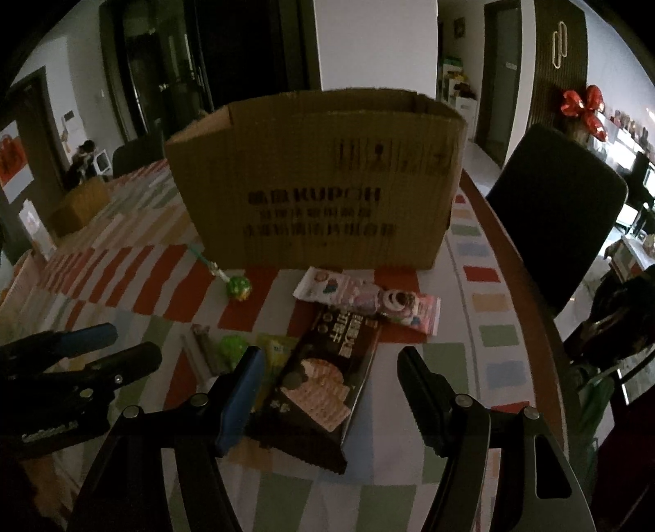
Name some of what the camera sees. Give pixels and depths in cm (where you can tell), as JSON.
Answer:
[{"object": "dark biscuit packet", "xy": [323, 385], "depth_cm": 14.8}, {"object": "cardboard box", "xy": [319, 192], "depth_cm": 17.8}, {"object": "tabletop", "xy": [486, 360], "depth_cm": 17.4}, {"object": "green lollipop", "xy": [238, 288], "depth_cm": 21.6}, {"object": "yellow packet", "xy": [278, 351], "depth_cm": 17.5}, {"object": "dark chair", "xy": [556, 213]}]

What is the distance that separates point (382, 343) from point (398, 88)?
52.78 inches

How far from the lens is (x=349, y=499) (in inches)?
4.72

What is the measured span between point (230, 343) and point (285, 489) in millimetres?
116

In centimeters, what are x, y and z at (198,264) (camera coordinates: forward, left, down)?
(27.1, 15.8, -2.0)

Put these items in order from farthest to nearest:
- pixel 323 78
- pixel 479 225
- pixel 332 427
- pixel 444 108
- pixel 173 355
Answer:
pixel 323 78
pixel 479 225
pixel 173 355
pixel 444 108
pixel 332 427

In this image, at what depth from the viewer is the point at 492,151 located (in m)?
2.306

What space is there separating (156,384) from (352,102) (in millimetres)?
351

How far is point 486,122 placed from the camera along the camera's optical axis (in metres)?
2.299

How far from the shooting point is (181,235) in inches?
12.48

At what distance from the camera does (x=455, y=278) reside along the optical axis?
0.763 feet

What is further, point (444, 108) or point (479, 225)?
point (479, 225)

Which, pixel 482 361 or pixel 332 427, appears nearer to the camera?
pixel 332 427

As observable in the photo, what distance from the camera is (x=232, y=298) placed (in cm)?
23.5

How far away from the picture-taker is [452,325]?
0.653 ft

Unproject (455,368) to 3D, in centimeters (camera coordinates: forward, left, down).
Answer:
(17.4, -9.8, 6.8)

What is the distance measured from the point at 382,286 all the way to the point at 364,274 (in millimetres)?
28

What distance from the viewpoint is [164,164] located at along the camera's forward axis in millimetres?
588
